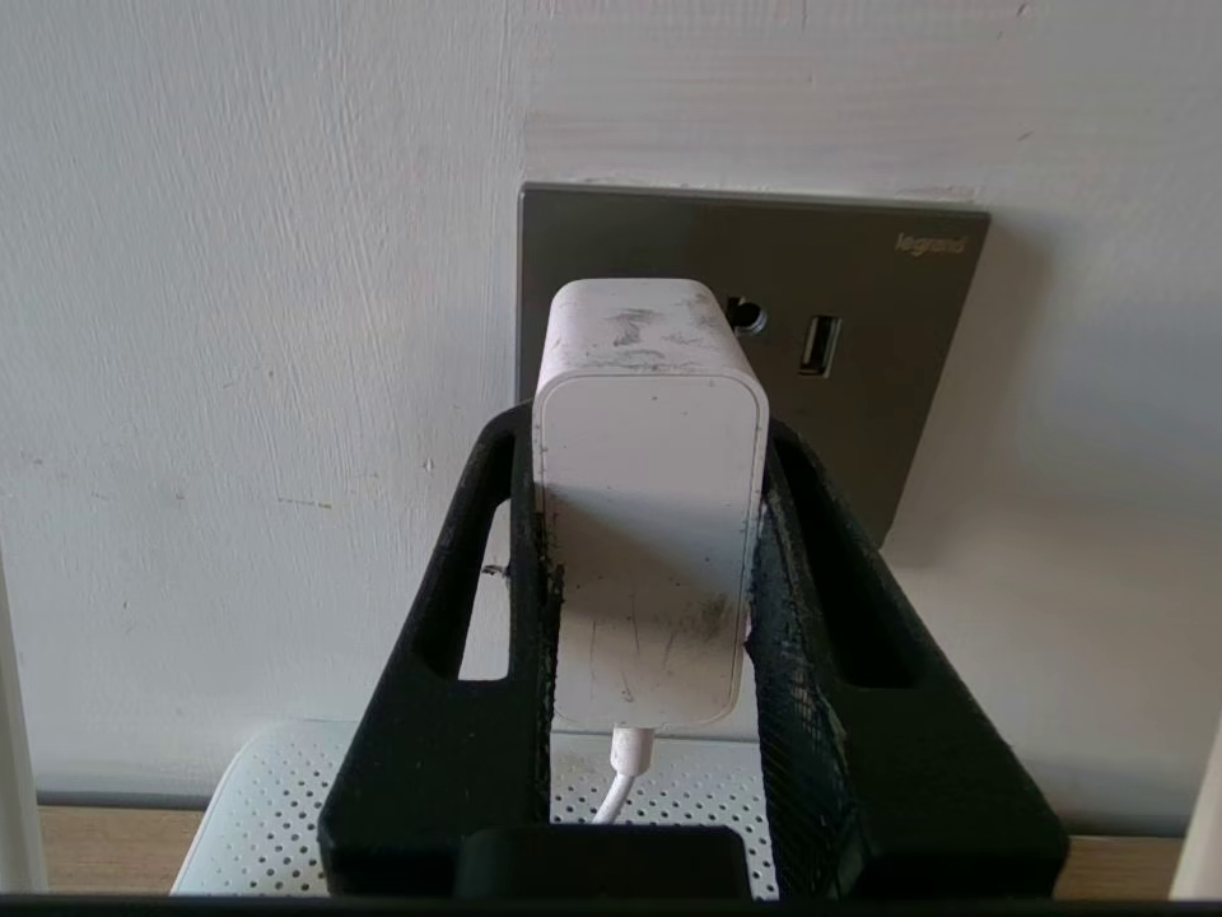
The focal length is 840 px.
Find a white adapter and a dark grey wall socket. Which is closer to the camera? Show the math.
White adapter: at (649, 396), depth ~ 10.4 cm
Dark grey wall socket: at (836, 275), depth ~ 16.2 cm
Depths: 10.4 < 16.2
Answer: white adapter
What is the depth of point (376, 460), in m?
0.197
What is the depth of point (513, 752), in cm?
7.6
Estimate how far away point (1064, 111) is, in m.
0.159
